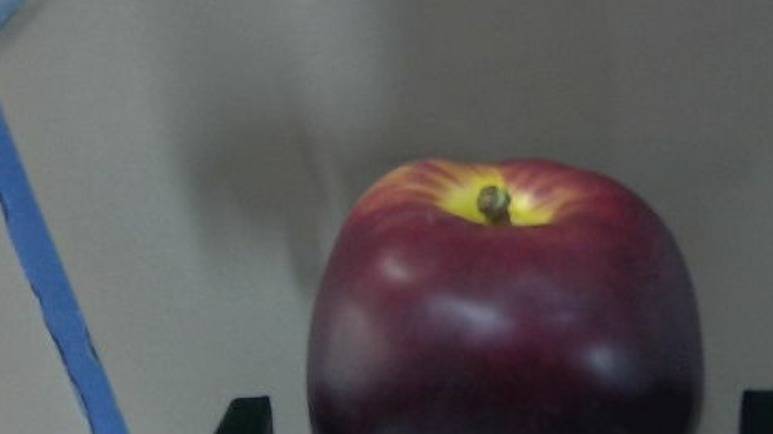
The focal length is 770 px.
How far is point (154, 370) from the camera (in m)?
0.19
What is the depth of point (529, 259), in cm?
13.2
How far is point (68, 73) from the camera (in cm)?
17.5
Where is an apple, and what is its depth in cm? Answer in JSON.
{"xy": [506, 363], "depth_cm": 12.7}
